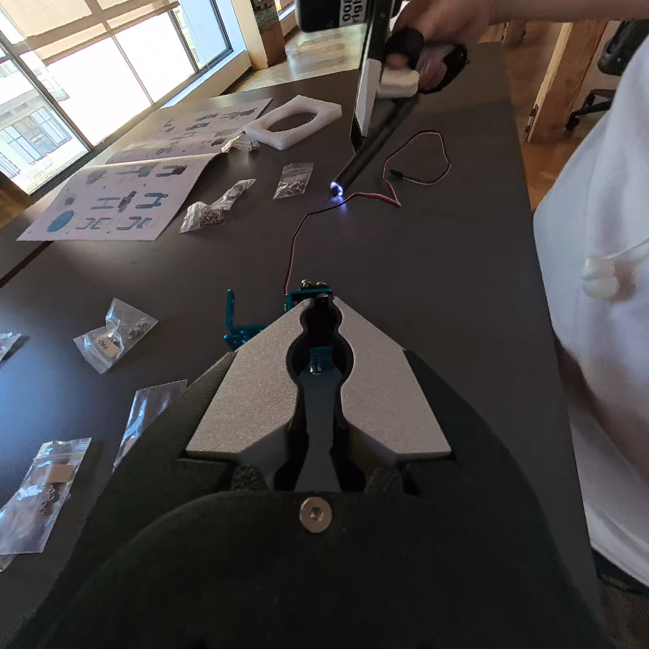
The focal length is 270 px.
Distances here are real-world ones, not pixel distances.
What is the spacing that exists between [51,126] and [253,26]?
3.639 metres

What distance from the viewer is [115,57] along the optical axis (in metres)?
3.218

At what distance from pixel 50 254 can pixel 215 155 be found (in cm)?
26.5

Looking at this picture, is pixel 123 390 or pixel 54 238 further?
pixel 54 238

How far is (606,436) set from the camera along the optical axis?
0.142 m

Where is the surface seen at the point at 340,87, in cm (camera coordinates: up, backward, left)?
(42.6, -48.9, -2.9)

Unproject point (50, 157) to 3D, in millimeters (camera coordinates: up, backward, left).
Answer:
(1724, -2809, 2826)

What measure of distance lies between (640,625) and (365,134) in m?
1.059

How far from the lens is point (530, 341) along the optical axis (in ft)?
0.547

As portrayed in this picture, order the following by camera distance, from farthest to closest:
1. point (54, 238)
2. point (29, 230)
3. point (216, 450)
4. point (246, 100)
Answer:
point (246, 100), point (29, 230), point (54, 238), point (216, 450)

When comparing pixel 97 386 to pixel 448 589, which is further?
pixel 97 386

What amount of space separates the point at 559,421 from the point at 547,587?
0.422 feet

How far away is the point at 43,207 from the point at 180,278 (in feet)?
1.391

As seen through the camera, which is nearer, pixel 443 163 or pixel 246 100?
pixel 443 163

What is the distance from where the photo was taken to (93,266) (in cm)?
32.8

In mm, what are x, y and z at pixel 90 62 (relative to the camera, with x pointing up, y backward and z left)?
(2894, -3006, 2585)

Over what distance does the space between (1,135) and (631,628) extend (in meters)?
4.689

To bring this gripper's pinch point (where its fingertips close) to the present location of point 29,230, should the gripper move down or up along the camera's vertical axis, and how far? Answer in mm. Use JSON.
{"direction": "up", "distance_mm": 134}

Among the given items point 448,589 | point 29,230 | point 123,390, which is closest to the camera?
point 448,589

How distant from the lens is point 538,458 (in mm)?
134

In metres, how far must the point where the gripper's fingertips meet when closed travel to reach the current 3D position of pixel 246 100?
0.639

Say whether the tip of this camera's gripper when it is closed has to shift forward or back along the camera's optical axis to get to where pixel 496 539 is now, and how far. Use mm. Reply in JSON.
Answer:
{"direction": "back", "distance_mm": 103}

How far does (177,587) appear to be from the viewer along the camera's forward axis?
1.65 inches

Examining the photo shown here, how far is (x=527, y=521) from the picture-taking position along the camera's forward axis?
5.2 cm

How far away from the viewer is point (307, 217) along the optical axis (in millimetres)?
289

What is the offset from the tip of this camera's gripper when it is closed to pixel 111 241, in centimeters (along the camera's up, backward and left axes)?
(9.3, -19.9, 27.4)

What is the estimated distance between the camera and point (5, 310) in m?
0.314
